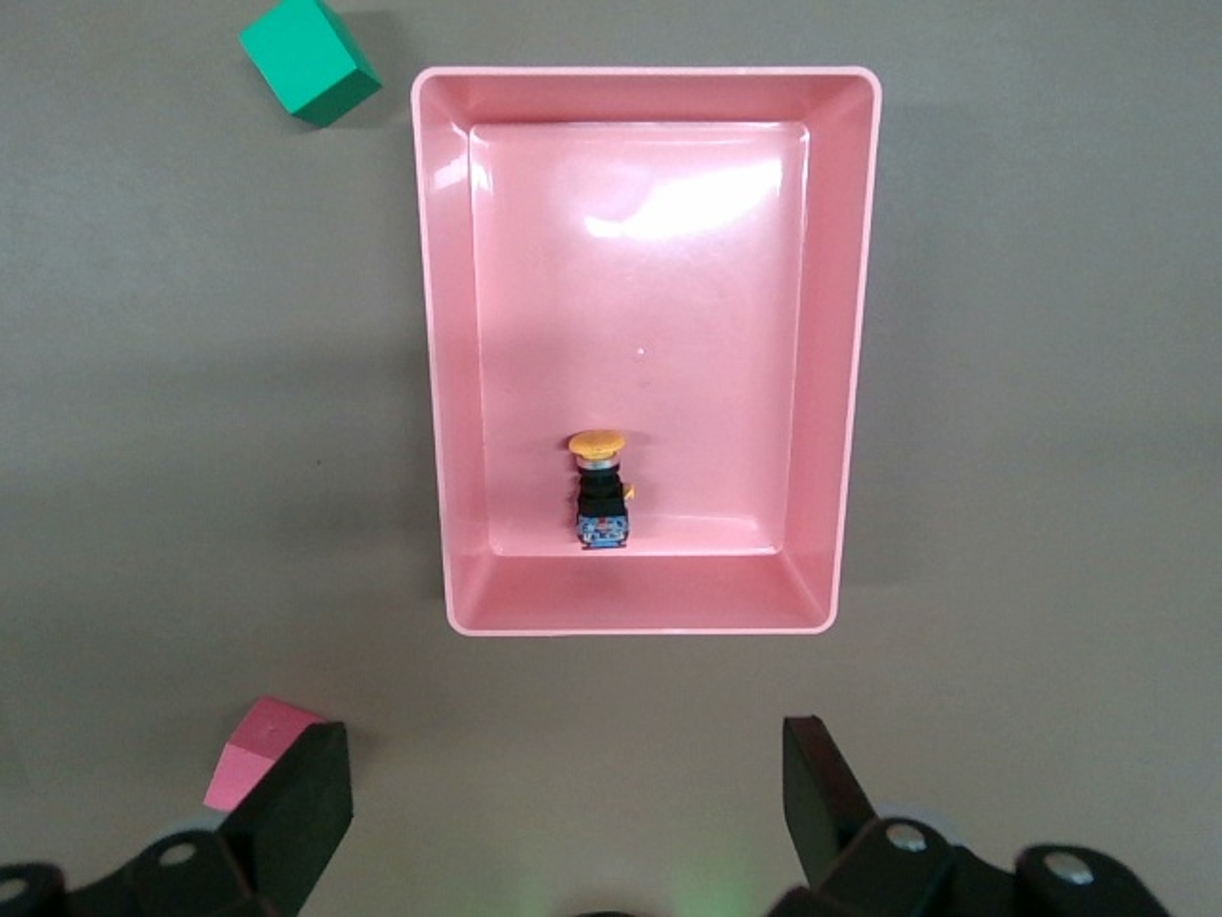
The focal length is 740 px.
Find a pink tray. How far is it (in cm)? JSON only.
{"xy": [646, 237], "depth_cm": 49.0}
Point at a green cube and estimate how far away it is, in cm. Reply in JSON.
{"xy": [302, 48], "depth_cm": 41.3}
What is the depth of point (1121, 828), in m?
0.63
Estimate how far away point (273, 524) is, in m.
0.55
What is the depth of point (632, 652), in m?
0.58
